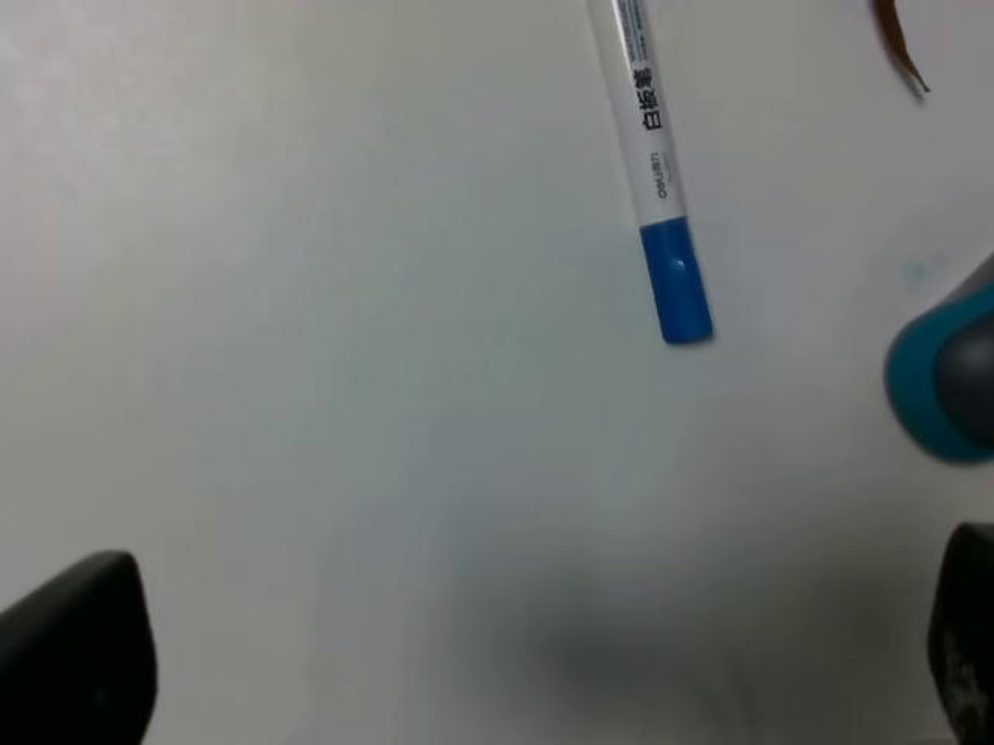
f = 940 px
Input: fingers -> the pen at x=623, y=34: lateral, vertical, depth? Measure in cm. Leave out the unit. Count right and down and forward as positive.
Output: 3.4, -5.9, 20.1
